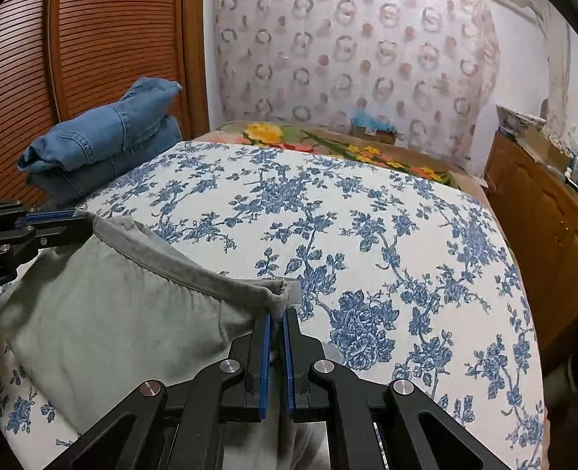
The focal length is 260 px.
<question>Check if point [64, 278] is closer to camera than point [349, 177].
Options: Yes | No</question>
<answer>Yes</answer>
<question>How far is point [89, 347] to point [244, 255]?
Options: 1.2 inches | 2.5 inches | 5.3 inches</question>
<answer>5.3 inches</answer>
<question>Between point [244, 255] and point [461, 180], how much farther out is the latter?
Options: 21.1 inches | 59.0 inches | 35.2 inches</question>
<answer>35.2 inches</answer>
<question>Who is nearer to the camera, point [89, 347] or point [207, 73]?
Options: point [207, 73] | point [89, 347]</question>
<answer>point [89, 347]</answer>
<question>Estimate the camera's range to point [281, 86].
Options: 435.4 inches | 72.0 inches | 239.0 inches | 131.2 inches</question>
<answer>72.0 inches</answer>
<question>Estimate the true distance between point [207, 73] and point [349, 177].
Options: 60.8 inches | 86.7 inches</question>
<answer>86.7 inches</answer>
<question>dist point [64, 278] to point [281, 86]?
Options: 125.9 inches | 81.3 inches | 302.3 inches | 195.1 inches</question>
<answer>81.3 inches</answer>
